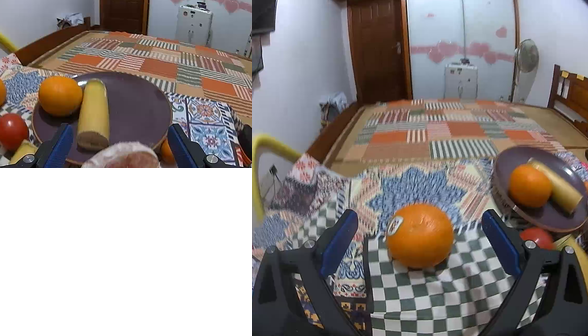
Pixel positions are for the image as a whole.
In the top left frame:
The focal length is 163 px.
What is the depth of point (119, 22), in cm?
266.3
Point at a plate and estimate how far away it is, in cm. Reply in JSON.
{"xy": [137, 106], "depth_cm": 23.7}
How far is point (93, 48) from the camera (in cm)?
100.9
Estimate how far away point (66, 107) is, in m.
0.20
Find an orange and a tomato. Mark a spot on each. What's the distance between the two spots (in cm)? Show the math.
Orange: pixel (60, 95), depth: about 19.4 cm
Tomato: pixel (11, 128), depth: about 15.7 cm
Offset in the image plane: about 6.5 cm
Depth offset = 19.4 - 15.7 = 3.7 cm
Total distance = sqrt(offset in the image plane^2 + depth offset^2) = sqrt(6.5^2 + 3.7^2) = 7.5 cm
